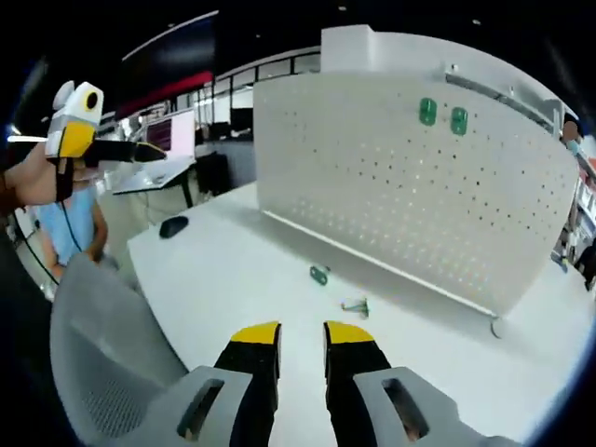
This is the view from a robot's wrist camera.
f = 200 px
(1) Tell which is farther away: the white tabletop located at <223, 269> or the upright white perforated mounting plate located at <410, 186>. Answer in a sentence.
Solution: That would be the white tabletop.
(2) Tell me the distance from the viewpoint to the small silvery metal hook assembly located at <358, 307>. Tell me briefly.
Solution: Roughly 30.5 cm.
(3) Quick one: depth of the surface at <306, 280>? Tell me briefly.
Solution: 35.8 cm.
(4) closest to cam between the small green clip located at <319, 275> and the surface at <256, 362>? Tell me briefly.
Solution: Should be the surface at <256, 362>.
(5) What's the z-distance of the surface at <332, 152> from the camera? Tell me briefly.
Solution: Roughly 35.2 cm.
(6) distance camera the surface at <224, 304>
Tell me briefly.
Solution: About 30.1 cm from the camera.
